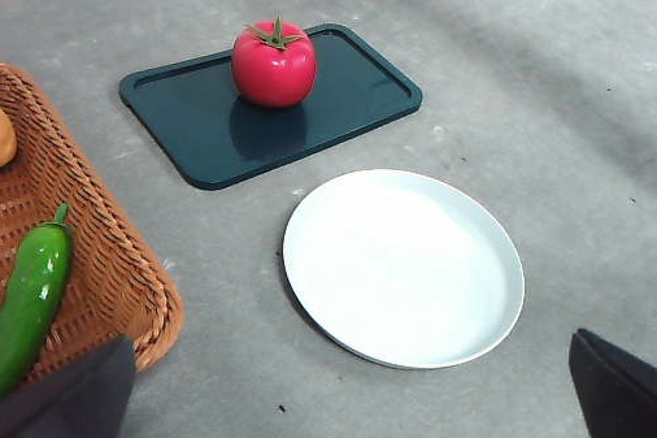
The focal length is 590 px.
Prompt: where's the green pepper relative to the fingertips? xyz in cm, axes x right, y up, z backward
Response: (-19.3, -1.7, -23.3)

